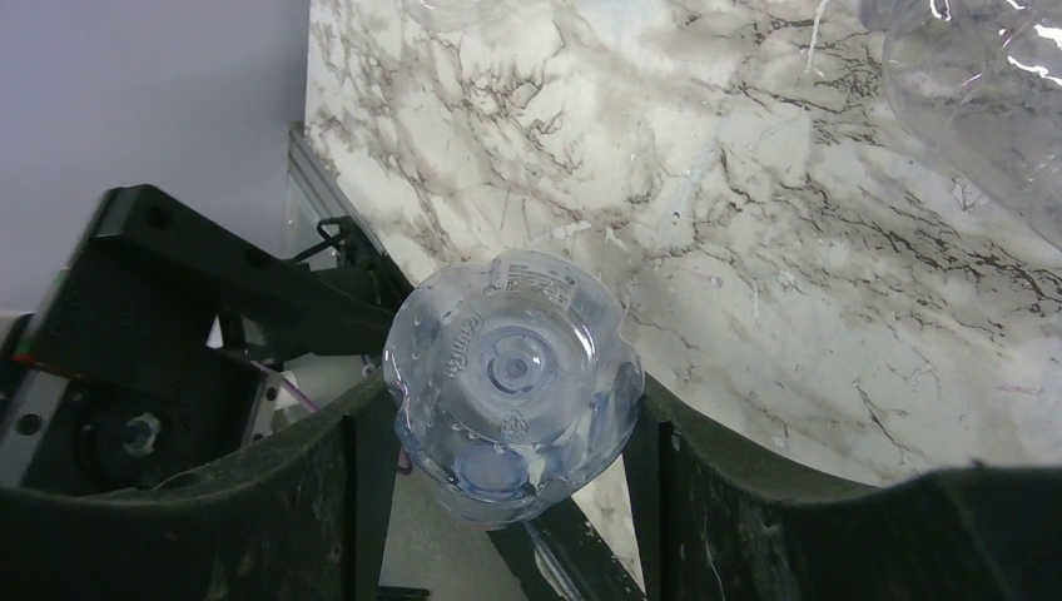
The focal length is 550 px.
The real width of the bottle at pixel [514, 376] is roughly 6 cm.
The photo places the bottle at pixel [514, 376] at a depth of 12 cm.
